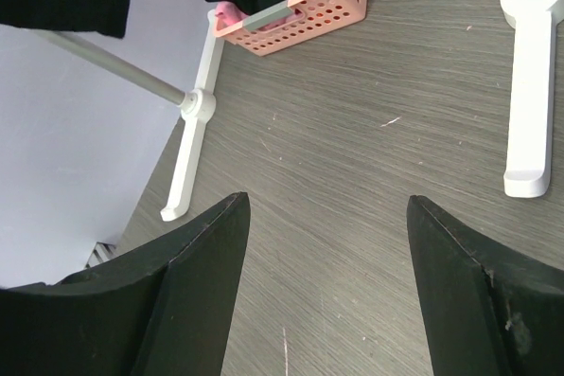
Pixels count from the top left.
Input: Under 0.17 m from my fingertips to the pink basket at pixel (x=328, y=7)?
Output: no
